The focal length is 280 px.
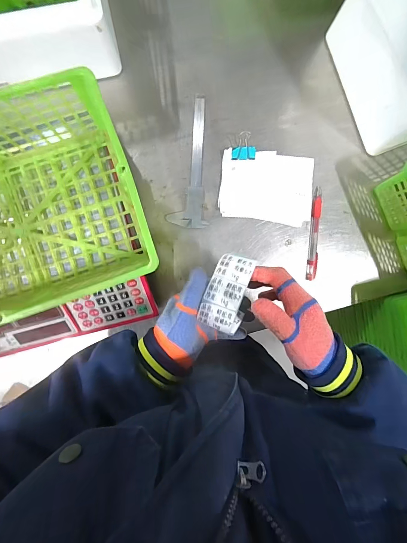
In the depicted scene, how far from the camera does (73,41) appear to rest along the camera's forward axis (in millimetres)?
397

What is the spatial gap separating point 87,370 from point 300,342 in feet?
0.682

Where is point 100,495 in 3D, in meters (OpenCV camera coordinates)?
(-0.058, 0.127, 0.161)

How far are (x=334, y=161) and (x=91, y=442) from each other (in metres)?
0.529

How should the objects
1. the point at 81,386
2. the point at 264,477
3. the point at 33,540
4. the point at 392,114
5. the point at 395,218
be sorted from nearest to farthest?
the point at 33,540
the point at 264,477
the point at 81,386
the point at 392,114
the point at 395,218

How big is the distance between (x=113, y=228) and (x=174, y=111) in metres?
0.249

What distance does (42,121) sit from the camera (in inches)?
12.93

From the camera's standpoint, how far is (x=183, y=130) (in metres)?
0.491

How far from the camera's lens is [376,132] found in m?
0.465

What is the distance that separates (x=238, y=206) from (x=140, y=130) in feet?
0.701

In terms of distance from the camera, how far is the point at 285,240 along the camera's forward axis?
1.640ft

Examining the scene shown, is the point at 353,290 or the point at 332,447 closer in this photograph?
the point at 332,447

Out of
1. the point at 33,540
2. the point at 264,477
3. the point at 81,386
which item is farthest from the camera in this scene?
the point at 81,386

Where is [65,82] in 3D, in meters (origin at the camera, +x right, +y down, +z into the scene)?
(-0.141, -0.194, 0.292)

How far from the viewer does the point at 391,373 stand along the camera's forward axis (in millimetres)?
266

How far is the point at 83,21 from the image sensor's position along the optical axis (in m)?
0.373

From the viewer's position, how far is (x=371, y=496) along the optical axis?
16.7 centimetres

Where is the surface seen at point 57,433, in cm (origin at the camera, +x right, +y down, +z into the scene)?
(-13.1, 14.4, 25.4)

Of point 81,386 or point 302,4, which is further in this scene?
point 302,4

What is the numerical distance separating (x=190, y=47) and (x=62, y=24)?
7.94 inches

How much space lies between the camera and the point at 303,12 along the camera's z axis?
0.490 meters

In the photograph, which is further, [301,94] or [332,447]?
[301,94]

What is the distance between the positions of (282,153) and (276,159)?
0.015 m
